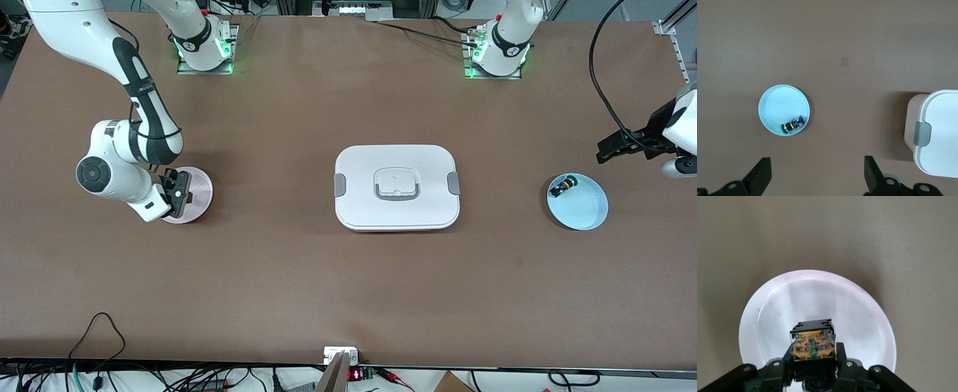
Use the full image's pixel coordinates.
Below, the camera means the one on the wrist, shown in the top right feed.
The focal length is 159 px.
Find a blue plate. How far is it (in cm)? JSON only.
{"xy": [778, 105], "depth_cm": 57.5}
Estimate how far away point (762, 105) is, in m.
0.567
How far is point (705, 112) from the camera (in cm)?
59.3
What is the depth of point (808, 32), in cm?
53.7
